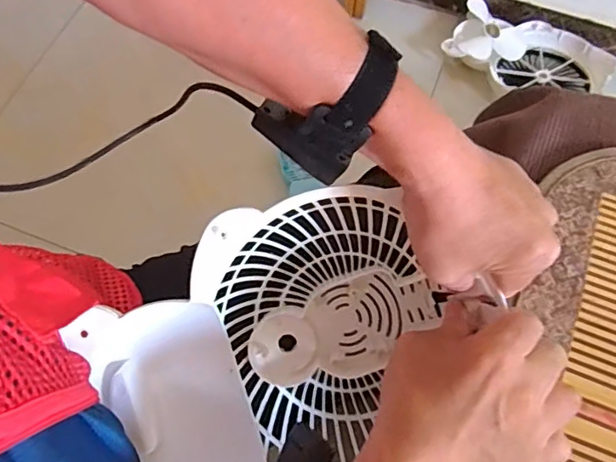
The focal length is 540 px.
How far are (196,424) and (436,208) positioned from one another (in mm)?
250

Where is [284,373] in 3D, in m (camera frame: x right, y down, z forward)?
(-0.019, 0.115, 0.454)

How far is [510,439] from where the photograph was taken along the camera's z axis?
0.336 meters

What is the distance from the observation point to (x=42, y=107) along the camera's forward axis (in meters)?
1.124

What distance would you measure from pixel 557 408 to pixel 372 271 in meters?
0.167

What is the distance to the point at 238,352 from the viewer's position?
0.441m

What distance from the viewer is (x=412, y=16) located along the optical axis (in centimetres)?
116.3

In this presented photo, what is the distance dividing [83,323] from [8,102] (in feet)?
2.954

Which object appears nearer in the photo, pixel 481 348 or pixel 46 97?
pixel 481 348

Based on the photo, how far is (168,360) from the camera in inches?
16.85

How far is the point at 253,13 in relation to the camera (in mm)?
262

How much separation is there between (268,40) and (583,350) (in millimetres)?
328

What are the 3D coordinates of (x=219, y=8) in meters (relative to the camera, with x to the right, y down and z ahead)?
(-0.044, -0.110, 0.261)

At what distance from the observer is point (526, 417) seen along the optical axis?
1.104 feet

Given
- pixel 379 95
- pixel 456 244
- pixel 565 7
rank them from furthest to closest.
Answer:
pixel 565 7
pixel 456 244
pixel 379 95

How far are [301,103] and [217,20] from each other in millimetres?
63

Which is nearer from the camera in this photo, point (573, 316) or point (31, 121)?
point (573, 316)

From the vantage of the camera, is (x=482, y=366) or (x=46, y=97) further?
(x=46, y=97)

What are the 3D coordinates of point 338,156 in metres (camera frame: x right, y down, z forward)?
(0.020, -0.049, 0.355)

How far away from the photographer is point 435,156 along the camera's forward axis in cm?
30.4

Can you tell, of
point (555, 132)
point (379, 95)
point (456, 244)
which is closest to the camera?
point (379, 95)

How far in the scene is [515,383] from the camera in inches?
13.08

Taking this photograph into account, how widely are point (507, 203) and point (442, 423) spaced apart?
134mm
